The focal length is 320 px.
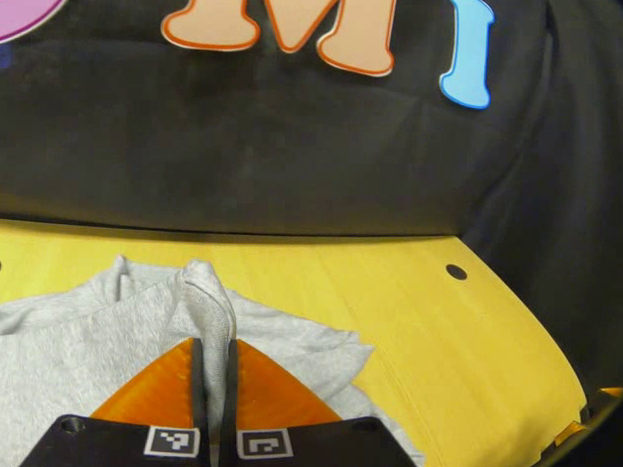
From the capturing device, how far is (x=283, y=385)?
0.343 ft

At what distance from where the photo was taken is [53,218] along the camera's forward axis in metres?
0.369

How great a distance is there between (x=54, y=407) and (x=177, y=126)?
396mm

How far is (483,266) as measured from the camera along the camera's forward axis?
693 mm

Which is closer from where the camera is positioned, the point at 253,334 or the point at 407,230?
the point at 253,334

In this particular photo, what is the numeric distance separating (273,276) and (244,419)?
385mm

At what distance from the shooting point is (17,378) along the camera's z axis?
162 mm

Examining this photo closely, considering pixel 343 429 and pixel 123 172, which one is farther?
pixel 123 172

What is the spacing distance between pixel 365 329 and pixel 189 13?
1.690 feet

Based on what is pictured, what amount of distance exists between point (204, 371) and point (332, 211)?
1.471ft

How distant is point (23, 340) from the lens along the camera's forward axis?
197 mm

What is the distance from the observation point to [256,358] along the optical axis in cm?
12.1

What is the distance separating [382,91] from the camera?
425 millimetres

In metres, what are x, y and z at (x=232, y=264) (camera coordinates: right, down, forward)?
(-0.115, 0.053, 0.459)

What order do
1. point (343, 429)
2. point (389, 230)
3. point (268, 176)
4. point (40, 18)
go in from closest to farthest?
point (343, 429), point (40, 18), point (268, 176), point (389, 230)

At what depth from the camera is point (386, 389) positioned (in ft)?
1.155

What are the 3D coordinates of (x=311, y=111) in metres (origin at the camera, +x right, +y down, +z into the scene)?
(0.007, -0.188, 0.410)

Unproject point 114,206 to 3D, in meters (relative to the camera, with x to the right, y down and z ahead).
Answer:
(-0.287, -0.042, 0.400)

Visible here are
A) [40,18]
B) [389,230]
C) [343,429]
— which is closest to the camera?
[343,429]

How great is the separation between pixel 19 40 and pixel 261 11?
0.304 m

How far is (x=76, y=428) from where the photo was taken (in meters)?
0.051

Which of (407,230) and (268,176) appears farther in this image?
(407,230)

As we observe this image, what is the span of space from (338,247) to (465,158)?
1.092 feet
